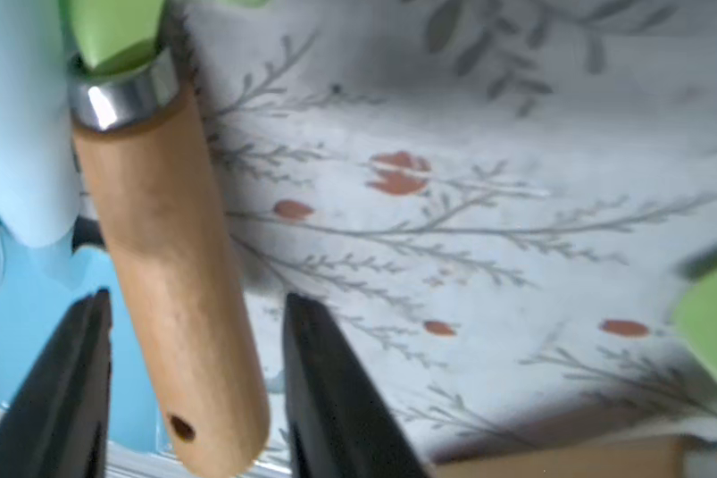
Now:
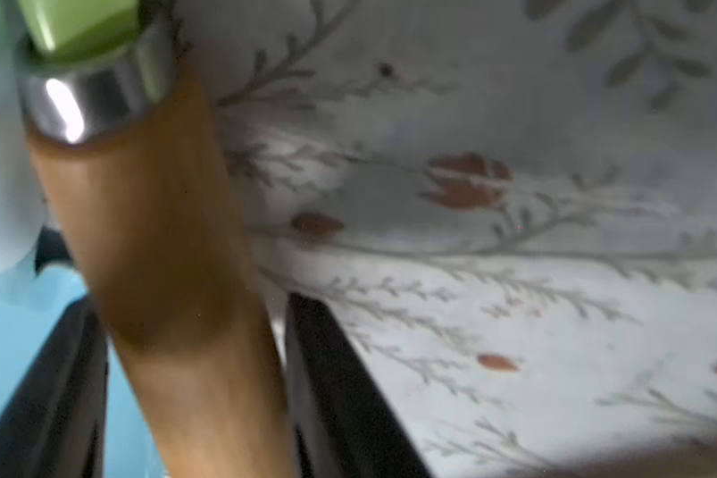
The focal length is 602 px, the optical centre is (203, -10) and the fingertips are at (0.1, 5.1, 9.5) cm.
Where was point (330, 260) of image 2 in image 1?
[304, 240]
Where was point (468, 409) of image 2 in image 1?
[421, 374]
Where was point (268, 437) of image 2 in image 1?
[238, 367]
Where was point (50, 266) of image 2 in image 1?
[83, 247]
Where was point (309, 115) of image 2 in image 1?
[283, 122]
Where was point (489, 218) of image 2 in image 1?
[419, 202]
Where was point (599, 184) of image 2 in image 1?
[493, 174]
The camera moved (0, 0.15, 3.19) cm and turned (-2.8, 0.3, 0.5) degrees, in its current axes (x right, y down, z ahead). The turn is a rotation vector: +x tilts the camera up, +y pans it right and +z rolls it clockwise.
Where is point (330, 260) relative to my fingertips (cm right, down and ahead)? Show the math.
Same point in image 1: (304, 240)
Lens distortion: small
Without the rotation = (304, 240) rotated by (2.8, -0.3, -0.5) degrees = (301, 205)
Disparity in y = 205 − 260 = -55 px
Pixels from centre = 205 − (-10) = 215 px
Depth = (focal length × move down − pixels from centre × move ahead) ÷ disparity = (602 × 0.15 − 215 × 3.19) ÷ (-55) = (90.3 − 685.85) ÷ (-55) = -595.55 ÷ (-55) = 10.8 cm
Right of the camera ≈ 2.3 cm
Down from the camera ≈ 4.5 cm
From the fingertips = (right, down, depth) − fingertips = (2.3, 4.5, 10.8) − (0.1, 5.1, 9.5) = (2.2, -0.6, 1.3) cm
Is that point where the fingertips would close? maybe
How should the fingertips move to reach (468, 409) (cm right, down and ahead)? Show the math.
Same point in image 1: (421, 374)
Lens distortion: small
Without the rotation = (421, 374) rotated by (2.8, -0.3, -0.5) degrees = (414, 331)
Disparity in y = 331 − 409 = -78 px
Pixels from centre = 331 − (-10) = 341 px
Depth = (focal length × move down − pixels from centre × move ahead) ÷ disparity = (602 × 0.15 − 341 × 3.19) ÷ (-78) = (90.3 − 1087.79) ÷ (-78) = -997.49 ÷ (-78) = 12.8 cm
Right of the camera ≈ 5.7 cm
Down from the camera ≈ 8.3 cm
From the fingertips = (right, down, depth) − fingertips = (5.7, 8.3, 12.8) − (0.1, 5.1, 9.5) = (5.6, 3.2, 3.3) cm
Is that point where the fingertips would close? no
